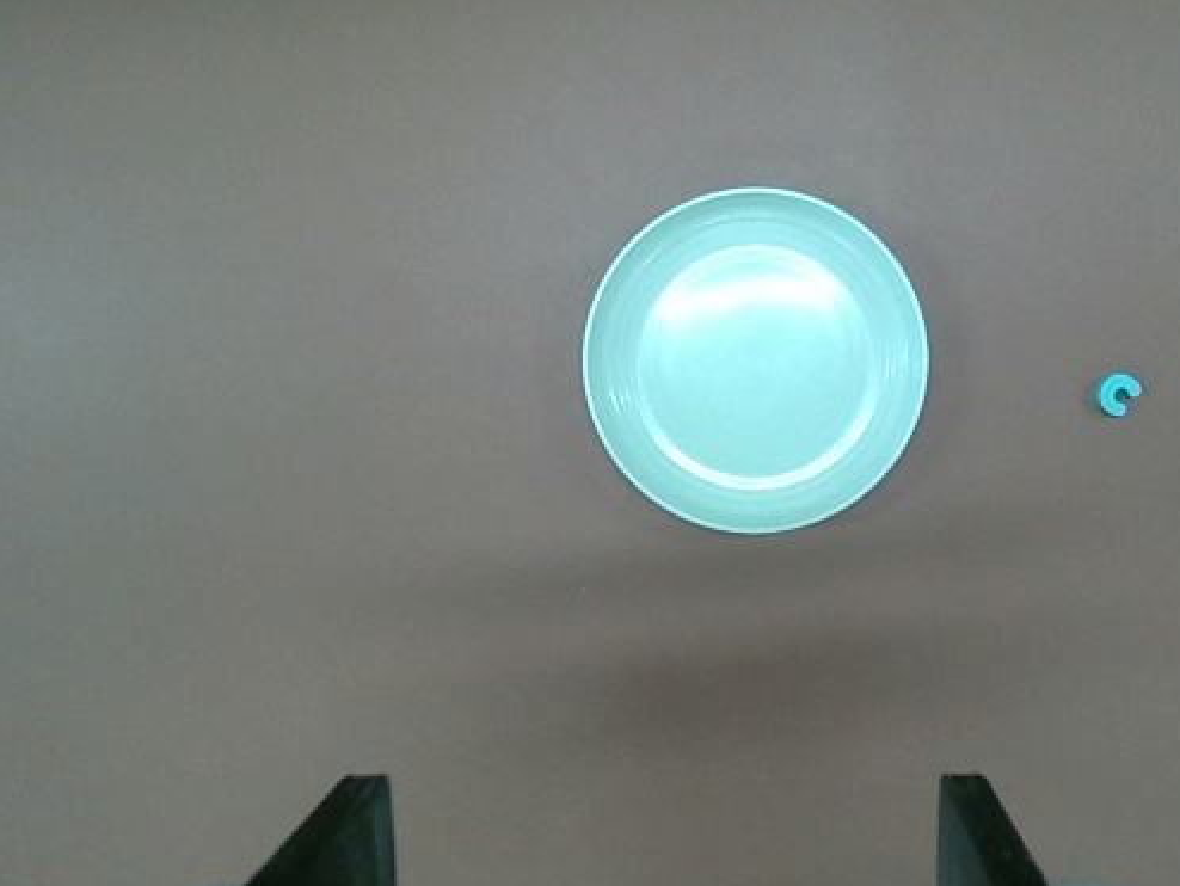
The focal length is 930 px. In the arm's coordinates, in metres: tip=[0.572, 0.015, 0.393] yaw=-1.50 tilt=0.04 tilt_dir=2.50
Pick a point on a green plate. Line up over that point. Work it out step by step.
Green plate: at (753, 357)
Going straight down, the gripper lands at: (728, 470)
Offset right in the image ≈ 0.016 m
Offset up in the image ≈ 0.067 m
Image right, in the arm's axes = (cos(yaw), sin(yaw)) = (cos(-1.50), sin(-1.50)) = (0.071, -0.997)
Image up, in the arm's axes = (-sin(yaw), cos(yaw)) = (0.997, 0.071)
Move = offset right × image right + offset up × image up = 0.016 × (0.071, -0.997) + 0.067 × (0.997, 0.071) = (0.068, -0.011) m
Goal = tip + move = (0.572, 0.015) + (0.068, -0.011) = (0.640, 0.004) m
Distance to move = √(0.068² + (-0.011)²) = 0.069 m
Lined up to begin with (within 0.02 m)? 0.069 ≥ 0.02, so no
